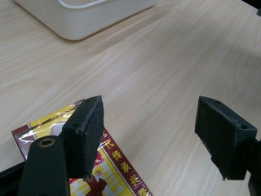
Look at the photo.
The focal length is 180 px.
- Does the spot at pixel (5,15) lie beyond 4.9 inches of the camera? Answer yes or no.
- yes
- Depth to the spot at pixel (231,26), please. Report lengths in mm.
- I'd say 360 millimeters.
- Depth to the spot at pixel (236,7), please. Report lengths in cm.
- Roughly 42.4 centimeters from the viewpoint.
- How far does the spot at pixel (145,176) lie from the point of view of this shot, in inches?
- The spot at pixel (145,176) sits about 6.1 inches away.
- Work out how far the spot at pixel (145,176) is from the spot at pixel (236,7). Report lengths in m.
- It comes to 0.466 meters.
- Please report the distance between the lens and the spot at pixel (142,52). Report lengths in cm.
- Around 24.8 centimeters.
